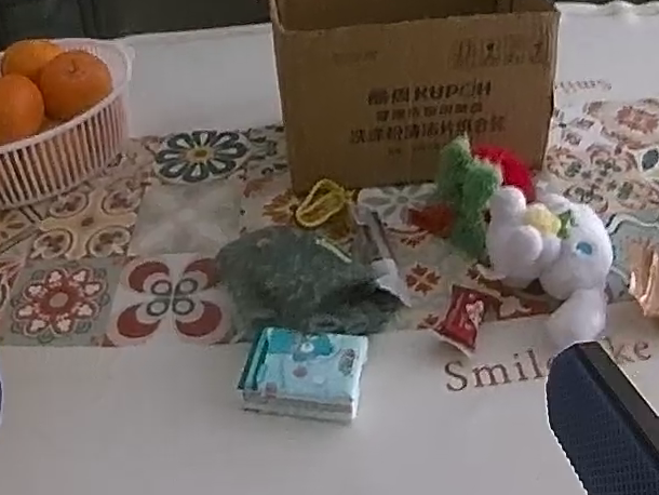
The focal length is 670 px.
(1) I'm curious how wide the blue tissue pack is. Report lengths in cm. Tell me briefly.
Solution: I'd put it at 7.0 cm.
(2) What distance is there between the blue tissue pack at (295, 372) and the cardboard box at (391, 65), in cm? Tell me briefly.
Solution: It's about 24.8 cm.
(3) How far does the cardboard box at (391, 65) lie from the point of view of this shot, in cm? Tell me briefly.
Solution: That's 50.5 cm.
